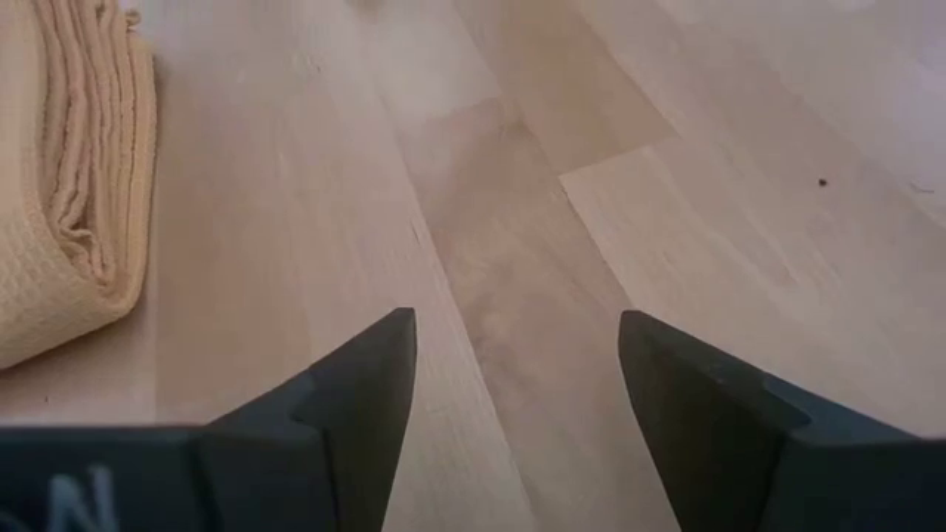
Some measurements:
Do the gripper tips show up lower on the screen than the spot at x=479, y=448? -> no
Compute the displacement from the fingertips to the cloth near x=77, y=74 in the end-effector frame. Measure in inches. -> 6.4 inches to the left, then 2.4 inches up, then 3.7 inches forward
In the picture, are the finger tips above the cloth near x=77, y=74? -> no
